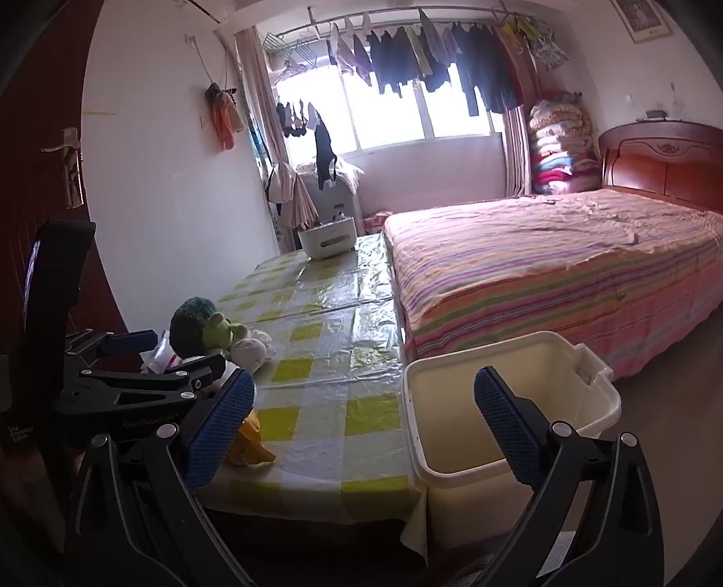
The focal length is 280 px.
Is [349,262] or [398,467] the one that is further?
[349,262]

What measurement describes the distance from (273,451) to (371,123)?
3056 mm

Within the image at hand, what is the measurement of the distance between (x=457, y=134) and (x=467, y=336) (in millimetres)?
2914

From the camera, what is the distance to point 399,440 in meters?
0.23

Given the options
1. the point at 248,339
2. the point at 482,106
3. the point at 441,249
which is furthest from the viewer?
the point at 482,106

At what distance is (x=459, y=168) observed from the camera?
2.68 m

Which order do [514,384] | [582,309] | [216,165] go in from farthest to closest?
[216,165], [582,309], [514,384]

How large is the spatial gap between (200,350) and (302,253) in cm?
88.5

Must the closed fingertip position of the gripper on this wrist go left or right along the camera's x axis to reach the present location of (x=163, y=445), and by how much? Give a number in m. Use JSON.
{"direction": "left", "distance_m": 0.058}

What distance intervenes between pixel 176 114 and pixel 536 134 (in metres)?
3.06

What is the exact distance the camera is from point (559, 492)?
1.56 inches

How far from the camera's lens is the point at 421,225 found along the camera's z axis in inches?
47.16

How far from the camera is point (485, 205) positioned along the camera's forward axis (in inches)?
56.89

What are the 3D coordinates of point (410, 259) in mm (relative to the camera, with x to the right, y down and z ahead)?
(138, -106, 801)

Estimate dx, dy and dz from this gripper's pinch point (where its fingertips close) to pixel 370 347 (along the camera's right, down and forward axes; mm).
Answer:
(10, 39, 266)

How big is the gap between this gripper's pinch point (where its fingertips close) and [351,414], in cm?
17.4

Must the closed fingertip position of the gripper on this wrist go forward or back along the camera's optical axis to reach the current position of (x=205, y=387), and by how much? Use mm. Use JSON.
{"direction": "forward", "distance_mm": 27}

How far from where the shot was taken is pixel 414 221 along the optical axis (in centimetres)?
133.9

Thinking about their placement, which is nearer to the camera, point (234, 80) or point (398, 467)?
point (398, 467)

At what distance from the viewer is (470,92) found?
1.99 metres

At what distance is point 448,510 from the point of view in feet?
0.58

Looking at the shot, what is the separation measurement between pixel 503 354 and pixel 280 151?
2.07 m

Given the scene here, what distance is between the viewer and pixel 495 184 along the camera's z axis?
269.1cm

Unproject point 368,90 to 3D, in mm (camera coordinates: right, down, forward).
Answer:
(55, -2185, 2376)

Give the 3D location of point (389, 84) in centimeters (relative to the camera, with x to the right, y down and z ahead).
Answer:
(25.3, -199.4, 205.2)

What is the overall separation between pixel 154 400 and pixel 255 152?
2.04 meters

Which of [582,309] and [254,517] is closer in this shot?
[254,517]
